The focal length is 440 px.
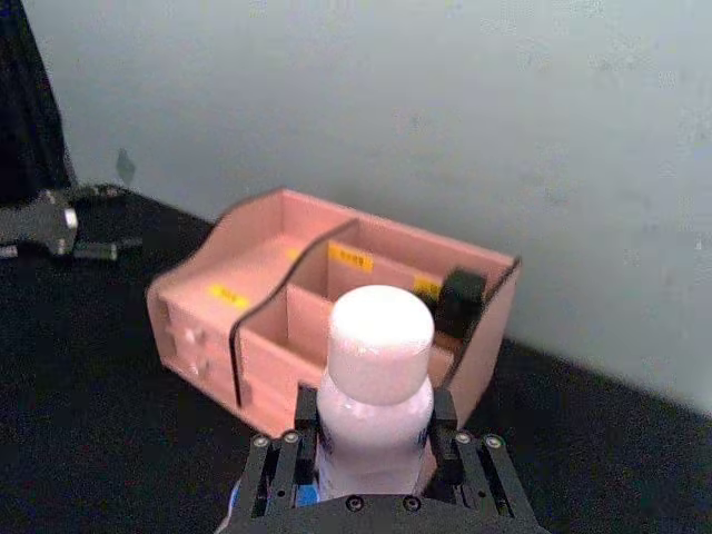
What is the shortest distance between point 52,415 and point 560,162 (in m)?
0.52

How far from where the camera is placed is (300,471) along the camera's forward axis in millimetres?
132

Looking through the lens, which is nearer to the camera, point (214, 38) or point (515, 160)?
point (515, 160)

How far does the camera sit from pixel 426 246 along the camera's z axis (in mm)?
418

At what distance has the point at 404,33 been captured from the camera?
1.464 feet

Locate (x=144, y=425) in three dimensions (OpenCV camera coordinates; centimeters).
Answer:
(-18.1, 13.7, 37.6)

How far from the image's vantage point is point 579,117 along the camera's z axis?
0.39 metres

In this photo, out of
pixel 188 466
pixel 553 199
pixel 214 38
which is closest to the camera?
pixel 188 466

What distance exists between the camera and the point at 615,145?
38.3cm

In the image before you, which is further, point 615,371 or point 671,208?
point 615,371

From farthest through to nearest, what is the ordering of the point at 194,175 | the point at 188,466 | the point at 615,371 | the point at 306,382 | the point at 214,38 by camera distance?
the point at 194,175 > the point at 214,38 > the point at 615,371 > the point at 188,466 > the point at 306,382

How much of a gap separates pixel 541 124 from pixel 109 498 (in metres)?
0.48

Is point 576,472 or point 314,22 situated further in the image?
point 314,22

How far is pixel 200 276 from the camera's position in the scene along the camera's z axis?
433 mm

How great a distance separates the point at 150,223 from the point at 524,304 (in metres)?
0.60

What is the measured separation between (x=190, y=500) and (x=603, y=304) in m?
0.41

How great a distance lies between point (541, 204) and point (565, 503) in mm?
267

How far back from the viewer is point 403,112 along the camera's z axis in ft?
1.58

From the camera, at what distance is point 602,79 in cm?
36.9

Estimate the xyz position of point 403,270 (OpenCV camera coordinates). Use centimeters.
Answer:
(4.3, 0.3, 37.9)

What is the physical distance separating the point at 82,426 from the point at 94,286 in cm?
24.1

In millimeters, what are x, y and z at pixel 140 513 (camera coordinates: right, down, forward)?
(-152, 177, 311)

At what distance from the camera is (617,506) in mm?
328
